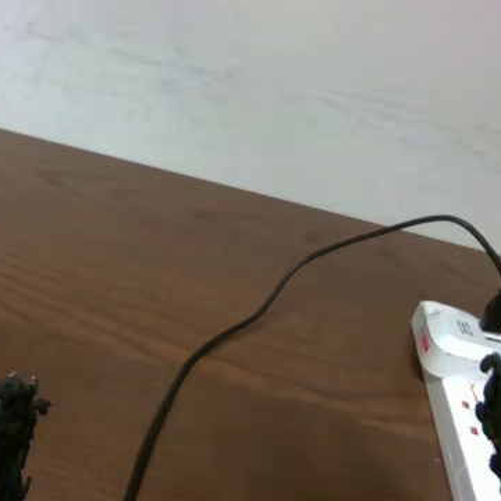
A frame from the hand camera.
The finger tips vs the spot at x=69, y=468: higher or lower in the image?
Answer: Higher.
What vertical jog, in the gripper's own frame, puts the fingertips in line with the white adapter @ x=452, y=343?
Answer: Down 12.7cm.
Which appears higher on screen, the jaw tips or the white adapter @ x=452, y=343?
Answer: The white adapter @ x=452, y=343.
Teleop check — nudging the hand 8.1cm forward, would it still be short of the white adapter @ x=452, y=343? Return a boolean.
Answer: True
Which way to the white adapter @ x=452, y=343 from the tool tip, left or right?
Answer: Right.
